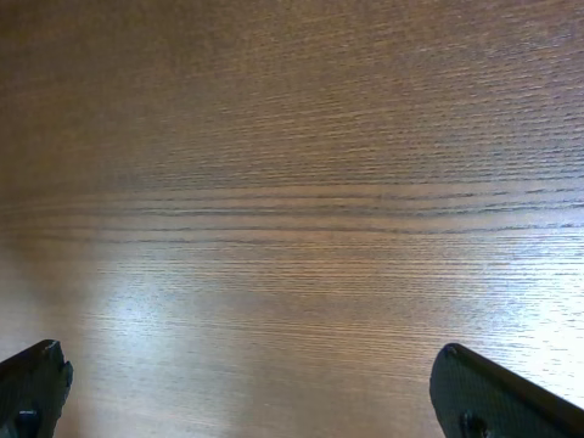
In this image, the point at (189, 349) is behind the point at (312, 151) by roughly eight centimetres.
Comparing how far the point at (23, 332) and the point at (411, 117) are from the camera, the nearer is the point at (411, 117).
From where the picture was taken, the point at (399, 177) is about twenty-two centimetres away.
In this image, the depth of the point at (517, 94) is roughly nineteen centimetres.
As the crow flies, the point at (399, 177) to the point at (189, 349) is twenty centimetres.
